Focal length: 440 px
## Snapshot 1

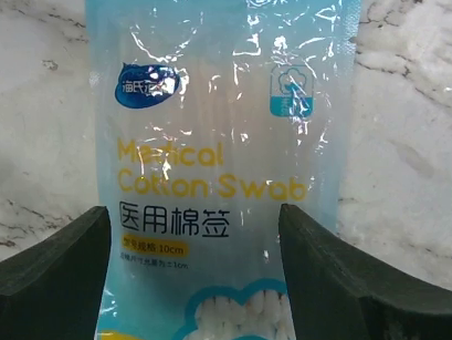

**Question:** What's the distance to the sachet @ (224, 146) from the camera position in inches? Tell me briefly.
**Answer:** Approximately 6.1 inches.

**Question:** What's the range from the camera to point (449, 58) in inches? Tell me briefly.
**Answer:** It's about 5.6 inches away.

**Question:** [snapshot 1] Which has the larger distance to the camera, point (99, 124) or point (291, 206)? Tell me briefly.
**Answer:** Point (99, 124) lies farther out.

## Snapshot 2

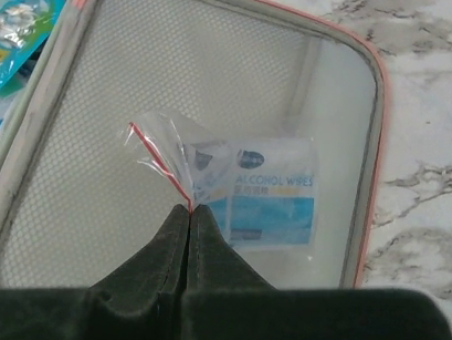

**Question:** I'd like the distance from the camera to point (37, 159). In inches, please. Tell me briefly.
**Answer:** 10.0 inches or so.

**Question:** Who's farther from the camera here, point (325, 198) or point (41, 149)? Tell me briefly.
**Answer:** The more distant is point (325, 198).

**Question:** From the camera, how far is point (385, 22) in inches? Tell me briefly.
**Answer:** I'd estimate 13.4 inches.

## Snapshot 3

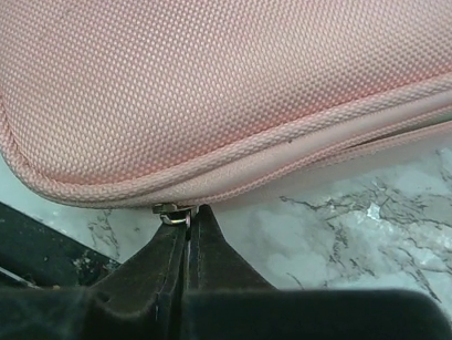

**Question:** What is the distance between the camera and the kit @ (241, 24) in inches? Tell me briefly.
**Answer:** Roughly 4.5 inches.

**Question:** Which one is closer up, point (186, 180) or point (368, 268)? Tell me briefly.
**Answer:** That's point (186, 180).

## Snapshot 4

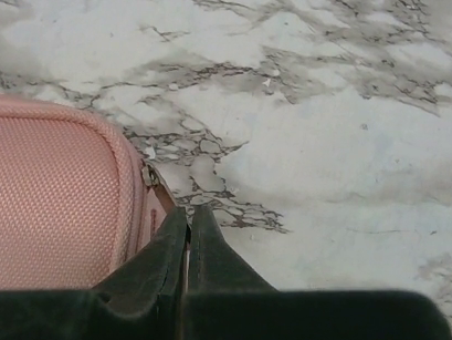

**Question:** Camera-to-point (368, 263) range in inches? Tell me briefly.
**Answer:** The depth is 9.3 inches.

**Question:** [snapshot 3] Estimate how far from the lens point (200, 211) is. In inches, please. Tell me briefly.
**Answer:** It's 5.4 inches away.

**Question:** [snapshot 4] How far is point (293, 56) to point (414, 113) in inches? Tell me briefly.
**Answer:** That's roughly 3.3 inches.

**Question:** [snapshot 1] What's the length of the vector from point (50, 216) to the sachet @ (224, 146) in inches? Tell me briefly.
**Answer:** roughly 3.2 inches

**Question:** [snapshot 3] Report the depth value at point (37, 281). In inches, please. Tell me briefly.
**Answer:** It's about 8.1 inches away.

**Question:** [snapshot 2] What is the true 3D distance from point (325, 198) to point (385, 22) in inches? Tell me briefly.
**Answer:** About 5.9 inches apart.

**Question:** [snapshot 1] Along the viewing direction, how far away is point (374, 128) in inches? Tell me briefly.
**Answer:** Close to 6.0 inches.

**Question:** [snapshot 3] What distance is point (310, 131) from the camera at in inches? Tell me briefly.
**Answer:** Its depth is about 4.5 inches.

